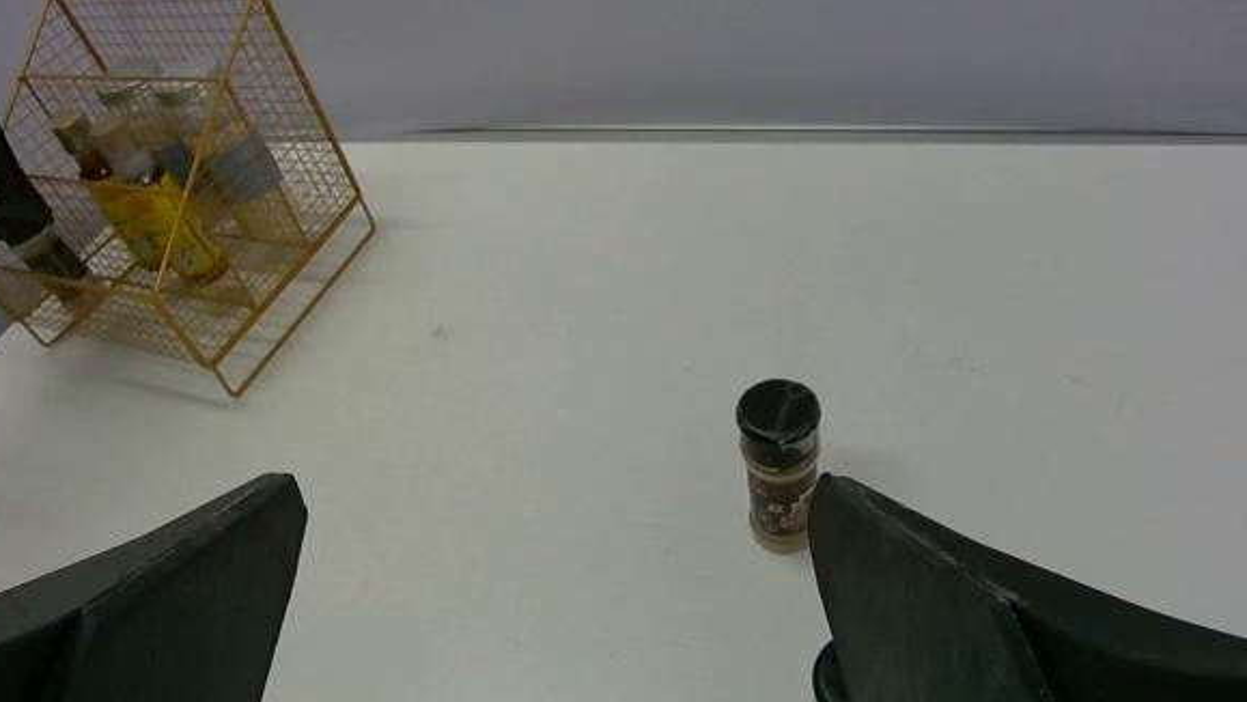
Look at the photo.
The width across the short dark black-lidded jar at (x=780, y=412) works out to 3.3 cm.
